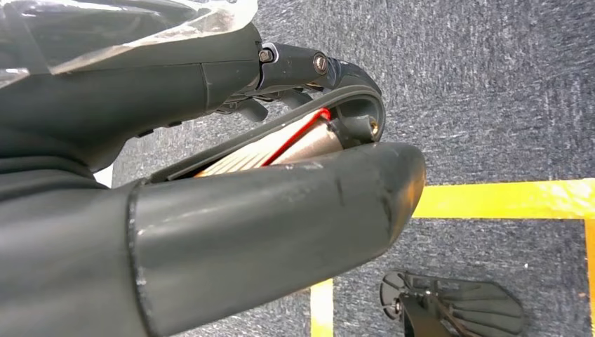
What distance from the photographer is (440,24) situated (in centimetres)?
66.1

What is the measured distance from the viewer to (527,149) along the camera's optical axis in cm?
55.9

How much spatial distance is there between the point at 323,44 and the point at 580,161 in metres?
0.62

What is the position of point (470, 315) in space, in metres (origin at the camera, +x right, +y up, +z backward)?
(0.326, -0.282, -0.566)

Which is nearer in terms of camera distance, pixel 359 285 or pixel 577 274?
pixel 577 274

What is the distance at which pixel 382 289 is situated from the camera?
672mm

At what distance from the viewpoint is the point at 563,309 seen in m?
0.52

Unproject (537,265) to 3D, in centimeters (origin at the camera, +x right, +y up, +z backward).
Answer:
(42.9, -17.7, -53.8)

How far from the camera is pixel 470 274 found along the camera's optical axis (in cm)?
58.9

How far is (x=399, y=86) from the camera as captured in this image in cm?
70.0

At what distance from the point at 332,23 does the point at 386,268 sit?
64.4 centimetres

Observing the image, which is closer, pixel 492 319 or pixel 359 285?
pixel 492 319

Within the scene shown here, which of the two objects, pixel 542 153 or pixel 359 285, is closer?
pixel 542 153

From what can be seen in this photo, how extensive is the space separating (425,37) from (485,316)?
58.5 cm

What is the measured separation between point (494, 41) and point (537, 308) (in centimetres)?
51.0

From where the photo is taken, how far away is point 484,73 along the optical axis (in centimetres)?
60.7

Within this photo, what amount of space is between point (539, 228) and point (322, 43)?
0.66m

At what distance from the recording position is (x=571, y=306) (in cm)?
51.1

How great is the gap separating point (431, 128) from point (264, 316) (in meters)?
0.69

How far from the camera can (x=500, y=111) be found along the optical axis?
0.59 m

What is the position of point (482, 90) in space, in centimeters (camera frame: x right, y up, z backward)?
(37.2, 15.2, -60.6)
